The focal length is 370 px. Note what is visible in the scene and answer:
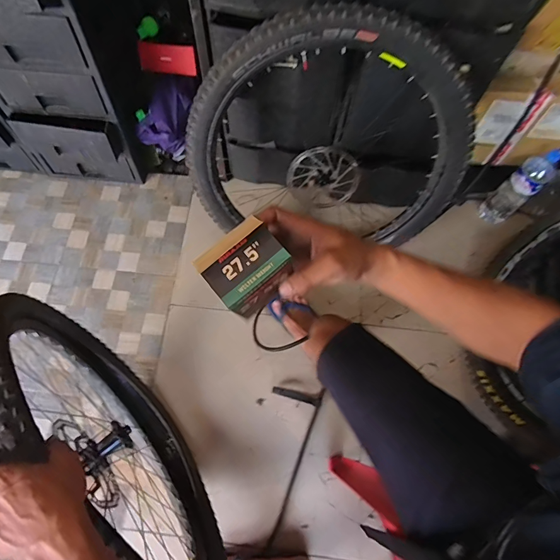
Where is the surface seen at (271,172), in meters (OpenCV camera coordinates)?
(-0.032, -0.357, 1.225)

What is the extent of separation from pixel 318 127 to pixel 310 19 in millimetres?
417

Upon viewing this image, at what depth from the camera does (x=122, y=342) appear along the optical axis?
109.4cm

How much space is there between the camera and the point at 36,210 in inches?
48.61

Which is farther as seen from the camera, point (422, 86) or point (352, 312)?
point (352, 312)

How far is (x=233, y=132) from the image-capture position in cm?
112.0

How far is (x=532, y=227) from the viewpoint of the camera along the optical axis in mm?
1157

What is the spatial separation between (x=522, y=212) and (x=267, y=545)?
125.6cm

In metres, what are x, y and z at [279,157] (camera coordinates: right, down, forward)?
(-0.007, -0.387, 1.170)

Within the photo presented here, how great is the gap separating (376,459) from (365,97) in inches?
31.23

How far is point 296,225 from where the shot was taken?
401 millimetres

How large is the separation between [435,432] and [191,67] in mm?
1182

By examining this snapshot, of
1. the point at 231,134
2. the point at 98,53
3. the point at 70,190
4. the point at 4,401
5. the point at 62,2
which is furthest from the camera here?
the point at 70,190

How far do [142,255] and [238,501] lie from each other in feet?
2.528

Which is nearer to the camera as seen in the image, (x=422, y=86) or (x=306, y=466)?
(x=422, y=86)

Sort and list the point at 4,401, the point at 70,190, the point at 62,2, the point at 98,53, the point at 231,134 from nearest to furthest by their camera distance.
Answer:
the point at 4,401 < the point at 62,2 < the point at 98,53 < the point at 231,134 < the point at 70,190

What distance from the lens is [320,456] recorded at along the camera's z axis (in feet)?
3.291

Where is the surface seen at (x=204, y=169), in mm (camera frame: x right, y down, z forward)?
(-198, -287, 946)

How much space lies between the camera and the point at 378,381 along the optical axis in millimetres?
583

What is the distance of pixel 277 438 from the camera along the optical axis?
1.027 m

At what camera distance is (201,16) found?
30.81 inches

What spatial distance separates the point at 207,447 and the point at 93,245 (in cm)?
74.1

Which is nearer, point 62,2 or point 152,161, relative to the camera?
point 62,2
